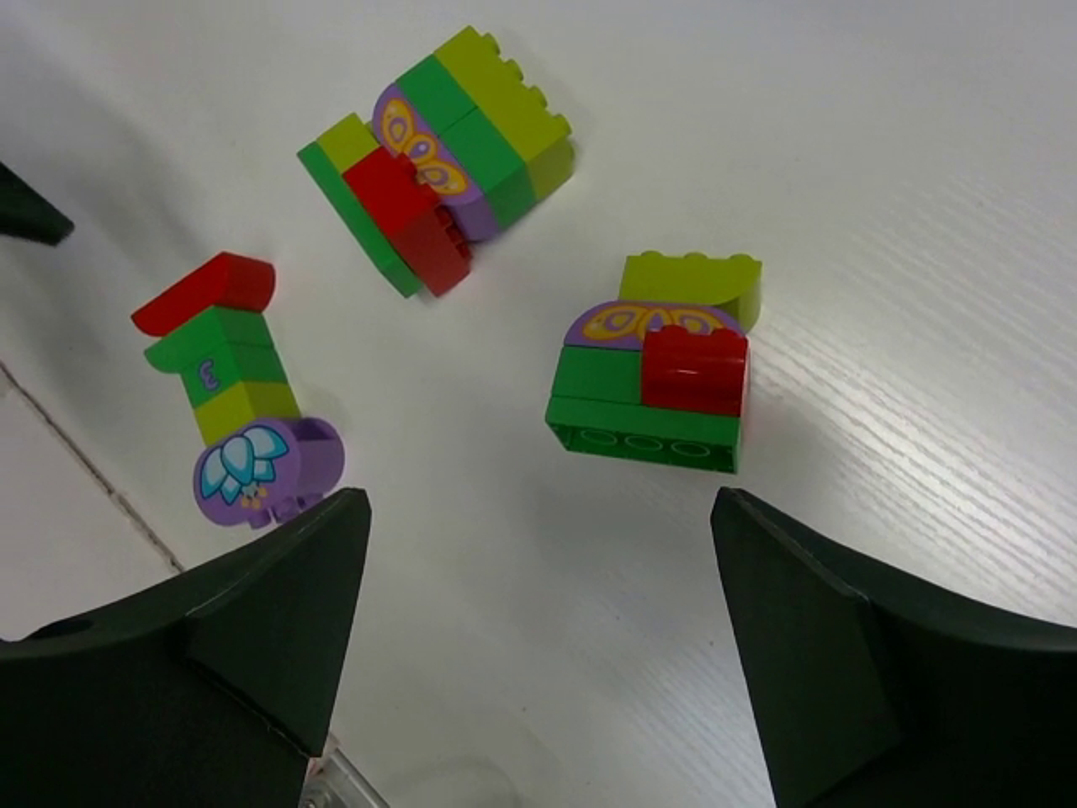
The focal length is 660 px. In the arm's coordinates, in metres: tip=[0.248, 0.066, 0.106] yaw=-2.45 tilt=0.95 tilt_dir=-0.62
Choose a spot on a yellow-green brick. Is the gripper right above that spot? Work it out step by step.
Yellow-green brick: pixel (492, 79)
Where the gripper would land: (642, 479)
Gap right in the picture ~ -0.049 m
Gap up in the picture ~ 0.154 m
Picture right, in the arm's axes = (cos(yaw), sin(yaw)) = (cos(-2.45), sin(-2.45)) = (-0.770, -0.638)
Picture up, in the arm's axes = (-sin(yaw), cos(yaw)) = (0.638, -0.770)
Move = gap right * picture right + gap up * picture up = -0.049 * (-0.770, -0.638) + 0.154 * (0.638, -0.770) = (0.136, -0.087) m
New position = tip + move = (0.248, 0.066) + (0.136, -0.087) = (0.384, -0.021) m
Distance to move = sqrt(0.136**2 + (-0.087)**2) = 0.161 m
Lined up (within 0.02 m)? 0.161 >= 0.02, so no
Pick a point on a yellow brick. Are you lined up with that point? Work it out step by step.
Yellow brick: pixel (244, 403)
Where the gripper would land: (642, 479)
Gap right in the picture ~ -0.171 m
Gap up in the picture ~ 0.033 m
Picture right, in the arm's axes = (cos(yaw), sin(yaw)) = (cos(-2.45), sin(-2.45)) = (-0.770, -0.638)
Picture up, in the arm's axes = (-sin(yaw), cos(yaw)) = (0.638, -0.770)
Move = gap right * picture right + gap up * picture up = -0.171 * (-0.770, -0.638) + 0.033 * (0.638, -0.770) = (0.153, 0.084) m
New position = tip + move = (0.248, 0.066) + (0.153, 0.084) = (0.401, 0.150) m
Distance to move = sqrt(0.153**2 + 0.084**2) = 0.175 m
Lined up (within 0.02 m)? 0.175 >= 0.02, so no
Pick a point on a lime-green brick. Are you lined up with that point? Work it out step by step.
Lime-green brick: pixel (320, 167)
Where the gripper would land: (642, 479)
Gap right in the picture ~ -0.114 m
Gap up in the picture ~ 0.122 m
Picture right, in the arm's axes = (cos(yaw), sin(yaw)) = (cos(-2.45), sin(-2.45)) = (-0.770, -0.638)
Picture up, in the arm's axes = (-sin(yaw), cos(yaw)) = (0.638, -0.770)
Move = gap right * picture right + gap up * picture up = -0.114 * (-0.770, -0.638) + 0.122 * (0.638, -0.770) = (0.166, -0.021) m
New position = tip + move = (0.248, 0.066) + (0.166, -0.021) = (0.414, 0.045) m
Distance to move = sqrt(0.166**2 + (-0.021)**2) = 0.167 m
Lined up (within 0.02 m)? 0.167 >= 0.02, so no
